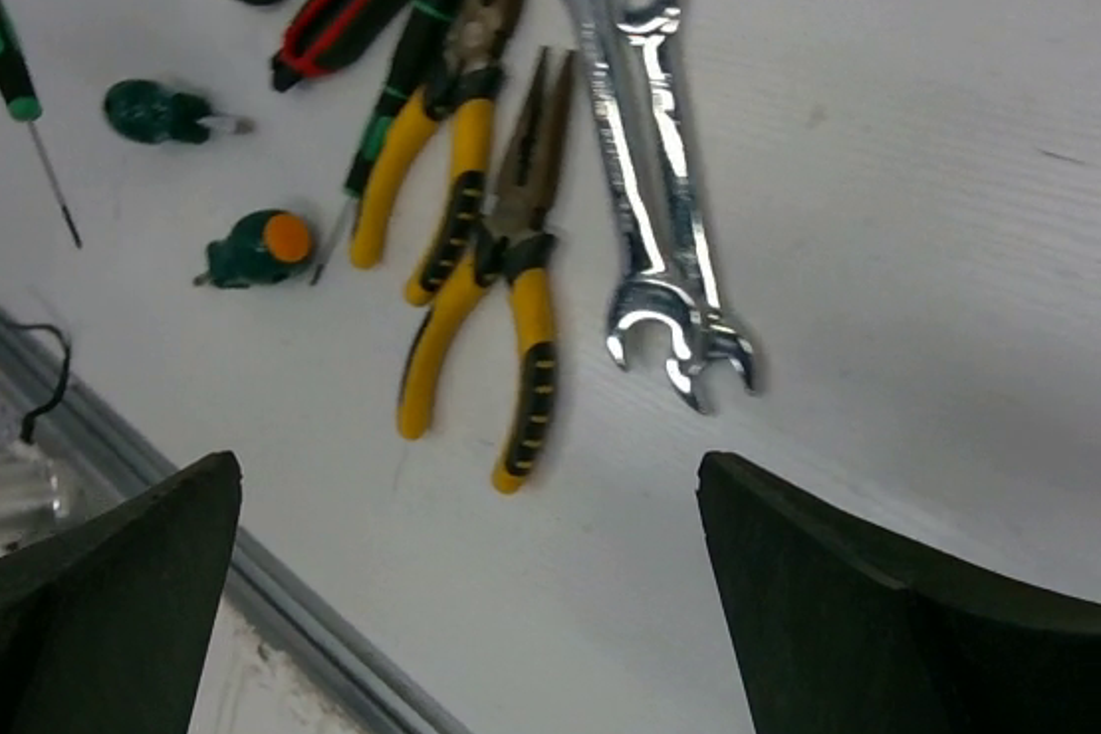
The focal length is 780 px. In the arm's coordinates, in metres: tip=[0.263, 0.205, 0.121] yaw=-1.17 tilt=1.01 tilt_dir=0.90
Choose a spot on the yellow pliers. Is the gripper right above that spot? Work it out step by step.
Yellow pliers: pixel (512, 244)
Where the gripper would land: (715, 417)
Error right in the picture ≈ -0.070 m
Error up in the picture ≈ 0.060 m
Picture right, in the arm's axes = (cos(yaw), sin(yaw)) = (cos(-1.17), sin(-1.17)) = (0.390, -0.921)
Picture up, in the arm's axes = (-sin(yaw), cos(yaw)) = (0.921, 0.390)
Move = error right × picture right + error up × picture up = -0.070 × (0.390, -0.921) + 0.060 × (0.921, 0.390) = (0.028, 0.088) m
New position = tip + move = (0.263, 0.205) + (0.028, 0.088) = (0.291, 0.293) m
Distance to move = √(0.028² + 0.088²) = 0.092 m
Lined up (within 0.02 m)? 0.092 ≥ 0.02, so no
